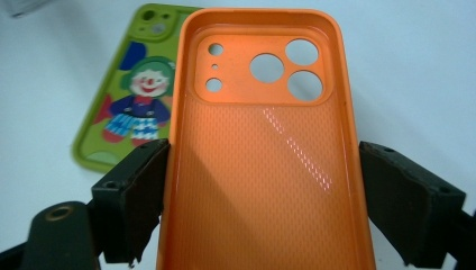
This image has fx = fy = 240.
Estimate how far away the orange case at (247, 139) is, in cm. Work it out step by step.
Real size: about 6.7 cm
Edges: (170, 139), (356, 139)
Size in pixels = 356 - 170 = 186 px
Depth = focal length * real size / size in pixels = 240 * 6.7 / 186 = 8.6 cm
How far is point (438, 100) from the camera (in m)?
0.17
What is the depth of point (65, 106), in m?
0.20
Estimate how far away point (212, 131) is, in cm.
9.4
